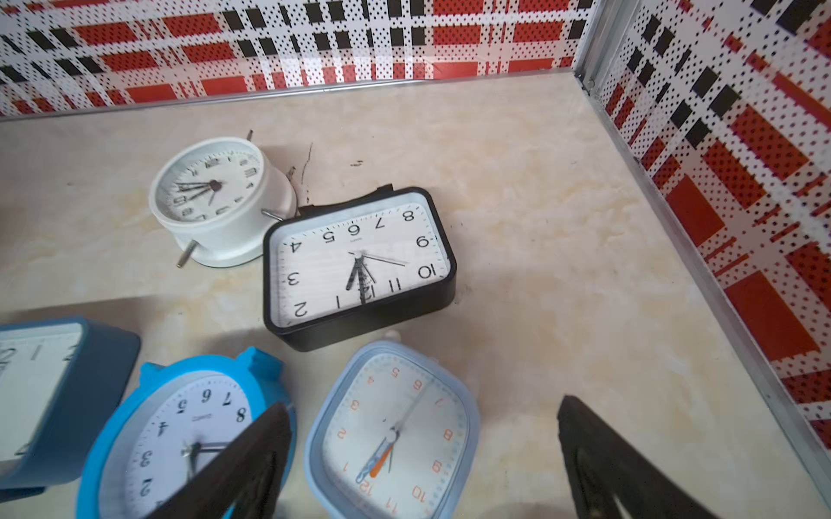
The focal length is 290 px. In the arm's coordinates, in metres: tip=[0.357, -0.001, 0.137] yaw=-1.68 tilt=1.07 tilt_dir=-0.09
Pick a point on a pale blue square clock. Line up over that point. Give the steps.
Pale blue square clock: pixel (391, 431)
Spot straight below the gripper: (424, 443)
Error right in the picture ~ -0.020 m
Error up in the picture ~ 0.005 m
Picture right, in the arm's axes = (cos(yaw), sin(yaw)) = (cos(-1.68), sin(-1.68)) = (-0.109, -0.994)
Picture up, in the arm's axes = (-sin(yaw), cos(yaw)) = (0.994, -0.109)
Move = error right * picture right + error up * picture up = -0.020 * (-0.109, -0.994) + 0.005 * (0.994, -0.109) = (0.007, 0.019) m
New position = tip + move = (0.357, -0.001) + (0.007, 0.019) = (0.364, 0.018) m
Distance to move = sqrt(0.007**2 + 0.019**2) = 0.02025 m
Lined up before moving (within 0.02 m)? 0.02025 >= 0.02, so no
